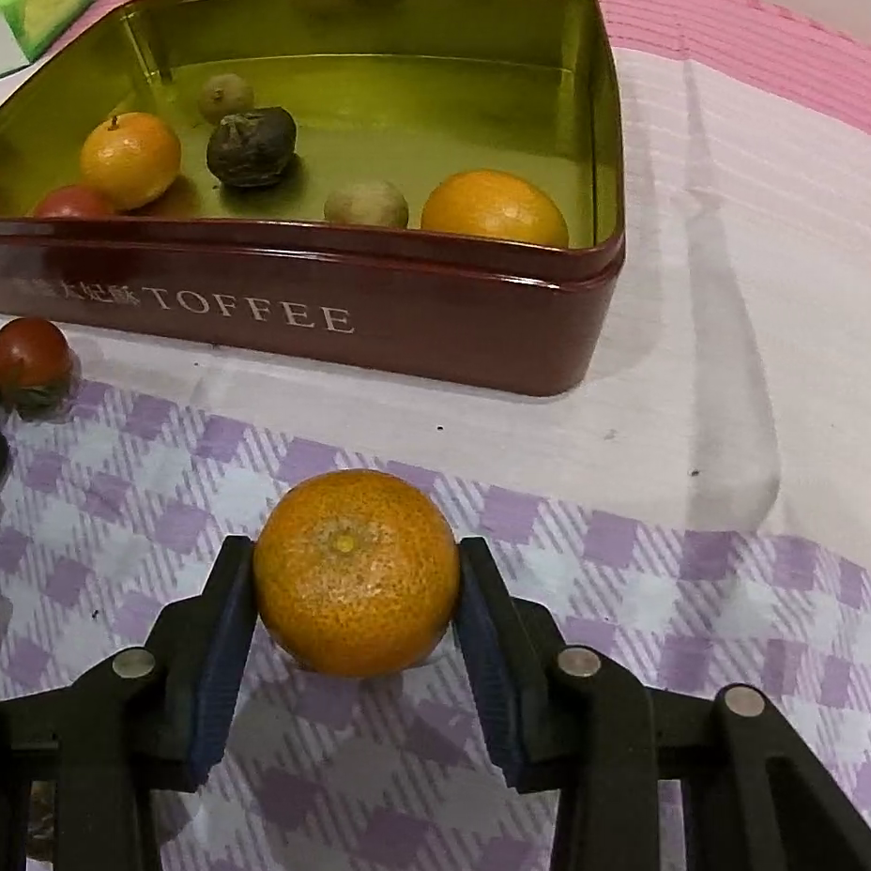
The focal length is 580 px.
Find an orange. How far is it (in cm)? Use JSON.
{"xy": [354, 557], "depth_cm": 10.1}
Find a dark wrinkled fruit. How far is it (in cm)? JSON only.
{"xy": [250, 150], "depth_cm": 19.0}
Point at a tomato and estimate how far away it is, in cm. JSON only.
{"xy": [77, 201], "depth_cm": 17.9}
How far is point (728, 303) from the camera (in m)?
0.149
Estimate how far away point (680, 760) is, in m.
0.061
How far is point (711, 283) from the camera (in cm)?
15.4
